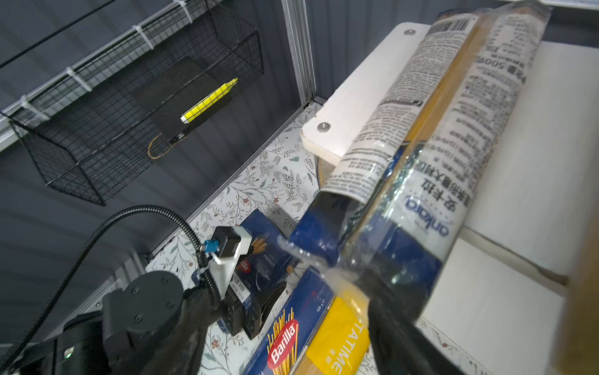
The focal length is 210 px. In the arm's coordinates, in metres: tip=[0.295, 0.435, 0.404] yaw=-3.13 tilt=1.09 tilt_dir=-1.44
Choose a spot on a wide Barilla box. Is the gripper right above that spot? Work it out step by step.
Wide Barilla box: pixel (275, 357)
Where the gripper would land: (332, 329)
Gap right in the picture ≈ -0.104 m
Gap up in the picture ≈ -0.038 m
Picture right, in the arm's axes = (cos(yaw), sin(yaw)) = (cos(-3.13), sin(-3.13)) = (-1.000, -0.012)
Picture up, in the arm's axes = (-sin(yaw), cos(yaw)) = (0.012, -1.000)
Move = gap right × picture right + gap up × picture up = -0.104 × (-1.000, -0.012) + (-0.038) × (0.012, -1.000) = (0.104, 0.039) m
New position = tip + move = (0.295, 0.435) + (0.104, 0.039) = (0.399, 0.474) m
Distance to move = √(0.104² + 0.039²) = 0.111 m
Lined up (within 0.02 m)? 0.111 ≥ 0.02, so no
